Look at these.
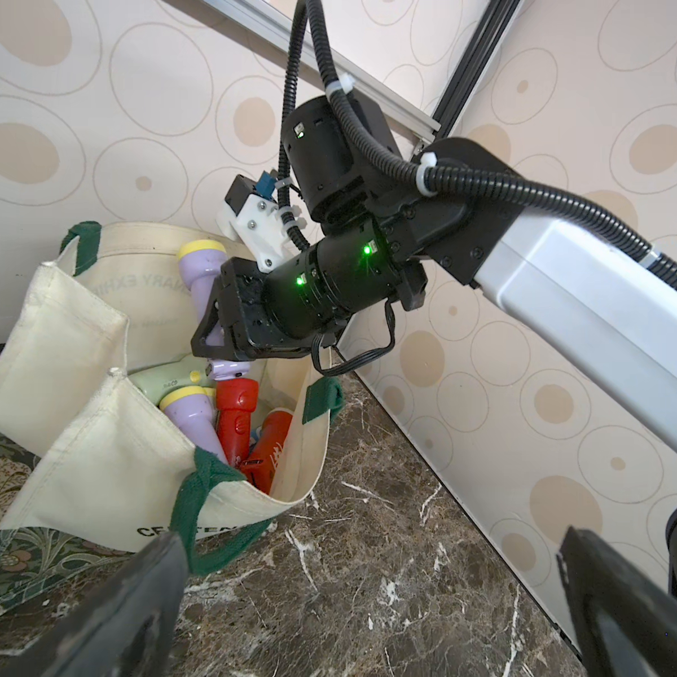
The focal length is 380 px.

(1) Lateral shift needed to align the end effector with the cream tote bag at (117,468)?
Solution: 16.3 centimetres left
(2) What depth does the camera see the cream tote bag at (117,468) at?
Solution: 24.2 centimetres
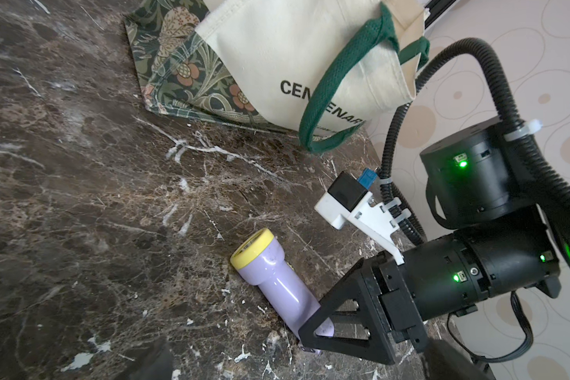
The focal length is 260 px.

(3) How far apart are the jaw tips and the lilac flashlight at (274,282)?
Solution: 14.6 centimetres
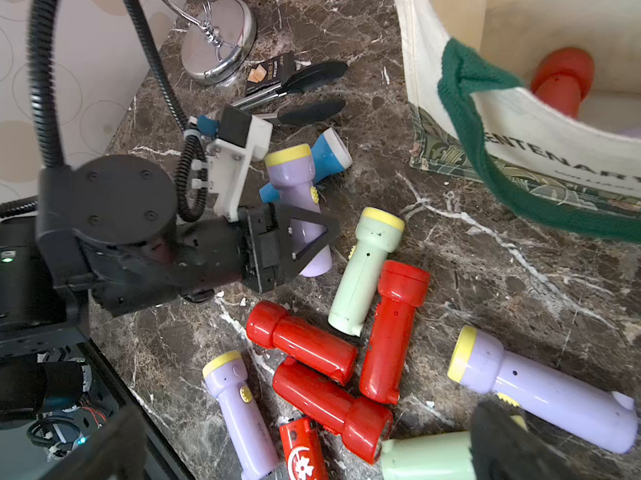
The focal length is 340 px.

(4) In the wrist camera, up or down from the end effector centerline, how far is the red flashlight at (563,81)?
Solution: 6.8 centimetres up
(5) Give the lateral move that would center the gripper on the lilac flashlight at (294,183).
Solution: 1.5 centimetres left
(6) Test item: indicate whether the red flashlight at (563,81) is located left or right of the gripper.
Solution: Right
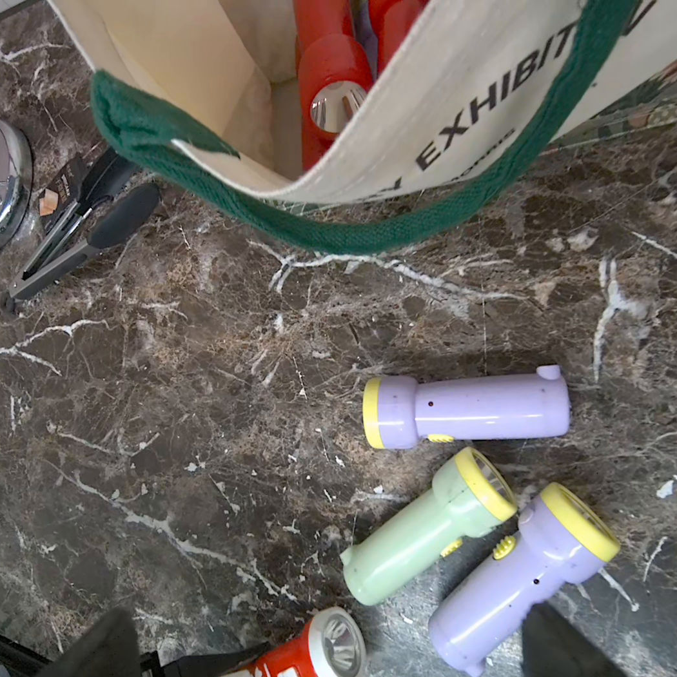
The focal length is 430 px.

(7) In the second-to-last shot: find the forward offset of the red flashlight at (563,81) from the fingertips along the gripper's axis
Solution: 25.0 centimetres
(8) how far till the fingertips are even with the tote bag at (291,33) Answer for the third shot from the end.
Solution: 20.1 centimetres
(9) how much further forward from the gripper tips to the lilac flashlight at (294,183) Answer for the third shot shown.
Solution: 27.4 centimetres
